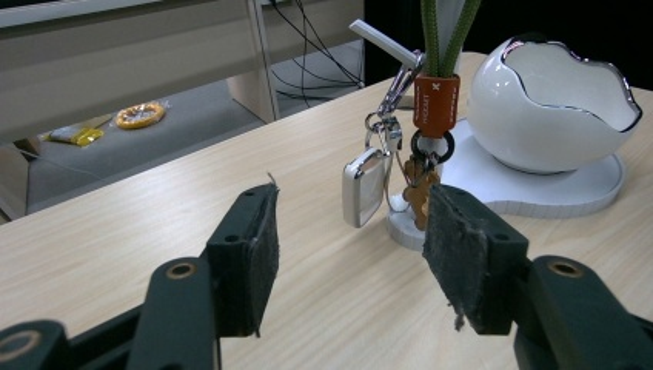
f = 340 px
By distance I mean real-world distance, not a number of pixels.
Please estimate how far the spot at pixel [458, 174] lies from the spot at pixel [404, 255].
Roughly 0.105 m.
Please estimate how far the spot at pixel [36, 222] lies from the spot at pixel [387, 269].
Roughly 0.347 m.
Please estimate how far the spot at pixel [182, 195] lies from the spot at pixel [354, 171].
Roughly 0.217 m.
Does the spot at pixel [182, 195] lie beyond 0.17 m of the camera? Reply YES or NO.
YES.
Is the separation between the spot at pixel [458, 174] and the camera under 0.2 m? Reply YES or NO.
NO.
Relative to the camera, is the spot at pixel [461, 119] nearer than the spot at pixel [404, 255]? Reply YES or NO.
NO.
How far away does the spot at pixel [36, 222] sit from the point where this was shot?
Roughly 0.332 m.
